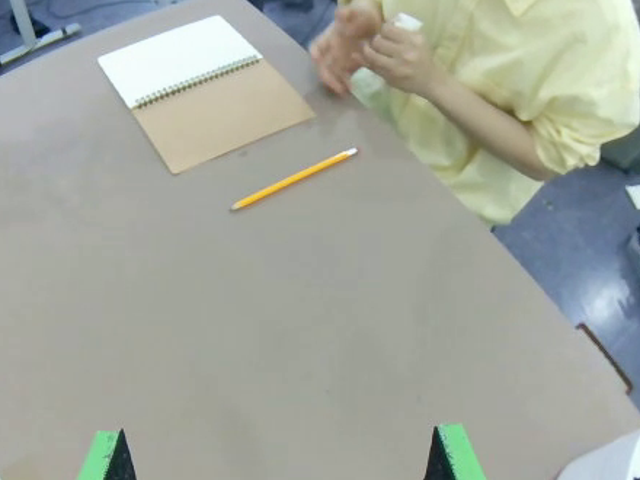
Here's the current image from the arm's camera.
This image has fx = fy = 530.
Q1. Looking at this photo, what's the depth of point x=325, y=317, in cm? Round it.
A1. 53 centimetres

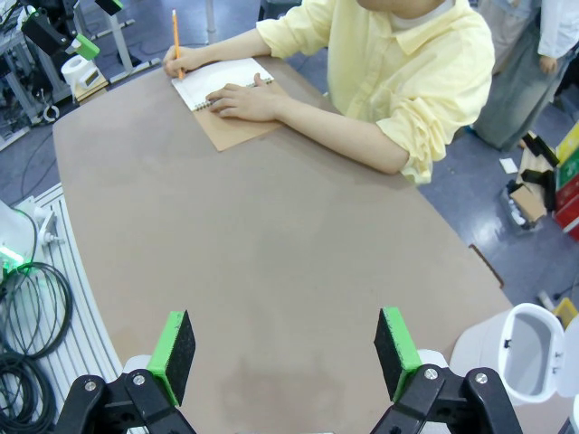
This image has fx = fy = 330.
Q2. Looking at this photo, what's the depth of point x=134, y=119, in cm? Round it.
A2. 65 centimetres

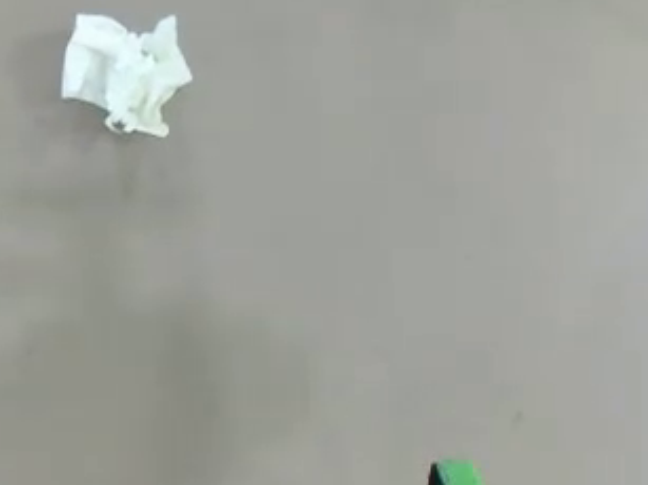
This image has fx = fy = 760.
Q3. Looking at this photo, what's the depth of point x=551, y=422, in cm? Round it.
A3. 40 centimetres

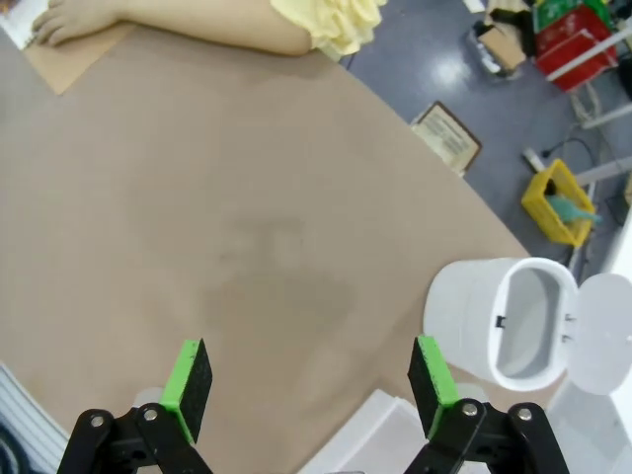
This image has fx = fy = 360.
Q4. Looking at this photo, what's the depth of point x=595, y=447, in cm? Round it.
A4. 101 centimetres

